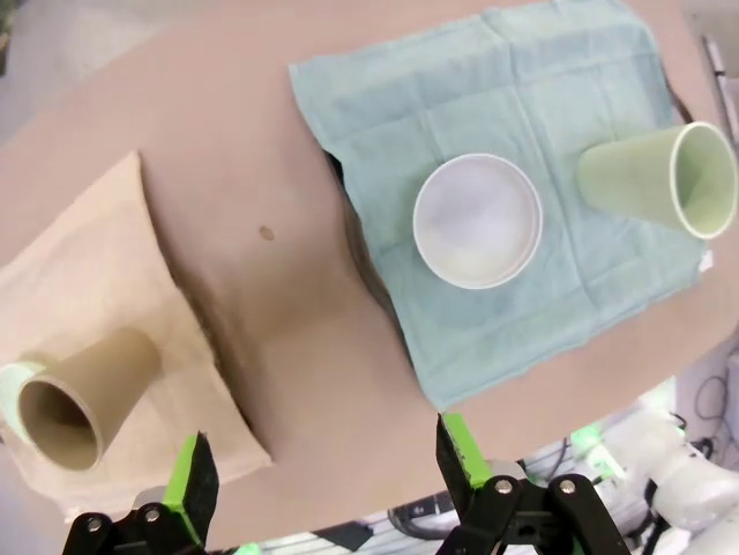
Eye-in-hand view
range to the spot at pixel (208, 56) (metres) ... 0.347
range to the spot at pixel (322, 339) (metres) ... 0.415
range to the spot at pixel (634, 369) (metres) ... 0.442
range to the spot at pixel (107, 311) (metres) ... 0.390
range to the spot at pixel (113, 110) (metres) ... 0.353
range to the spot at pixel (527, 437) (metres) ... 0.454
